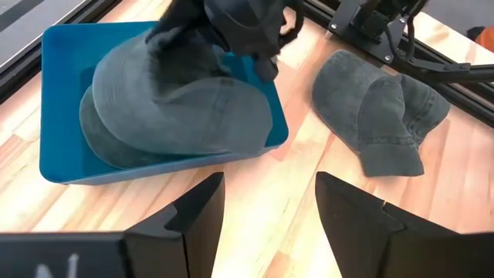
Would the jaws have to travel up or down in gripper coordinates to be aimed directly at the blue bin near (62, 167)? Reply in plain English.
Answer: In the end effector's frame, pointing straight at the blue bin near (62, 167) requires the gripper to move down.
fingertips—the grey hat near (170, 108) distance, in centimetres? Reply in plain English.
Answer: The distance from the fingertips to the grey hat near (170, 108) is 16.2 cm.
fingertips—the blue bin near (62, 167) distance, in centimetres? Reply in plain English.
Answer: The distance from the fingertips to the blue bin near (62, 167) is 26.0 cm.
